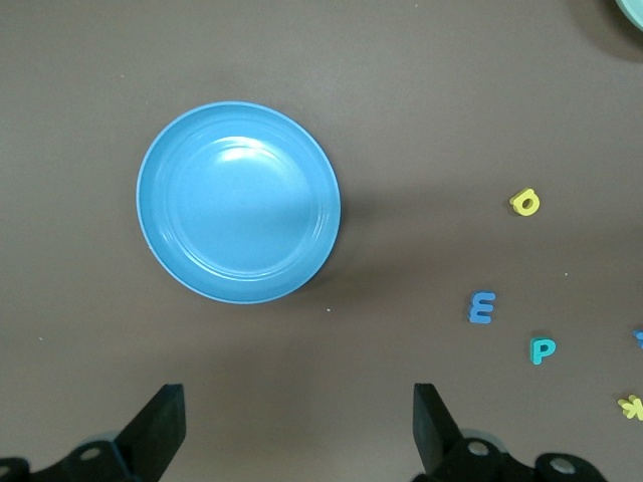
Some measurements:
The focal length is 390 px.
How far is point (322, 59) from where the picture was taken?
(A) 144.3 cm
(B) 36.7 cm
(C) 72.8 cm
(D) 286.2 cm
(B)
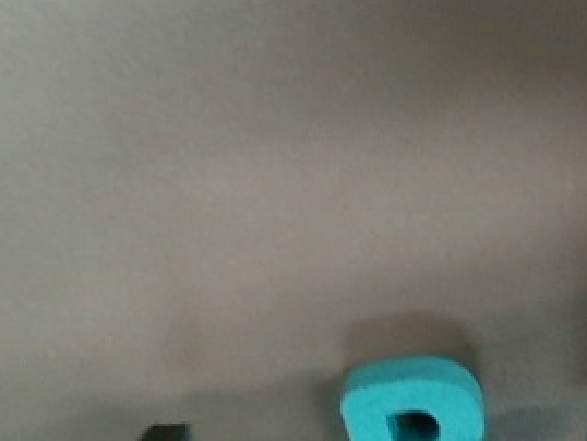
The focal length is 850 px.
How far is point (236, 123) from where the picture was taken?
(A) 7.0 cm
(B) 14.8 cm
(B)
